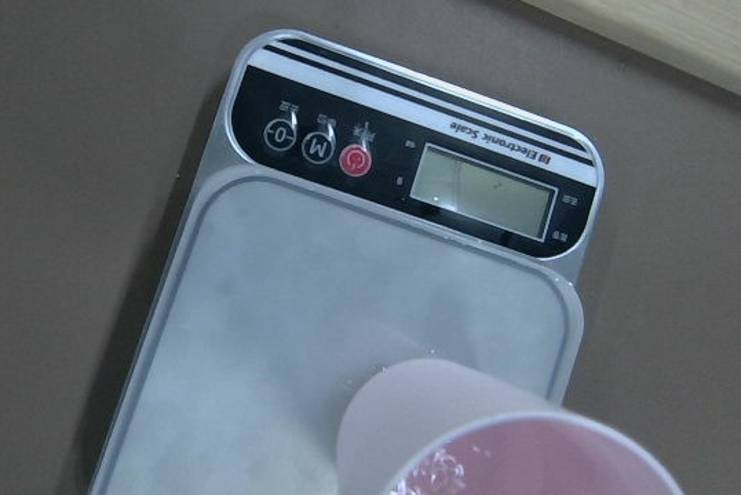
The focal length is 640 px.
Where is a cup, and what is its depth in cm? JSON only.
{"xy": [442, 441], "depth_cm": 14.8}
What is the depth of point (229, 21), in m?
0.250
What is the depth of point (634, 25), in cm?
25.6
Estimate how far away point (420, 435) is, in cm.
15.5
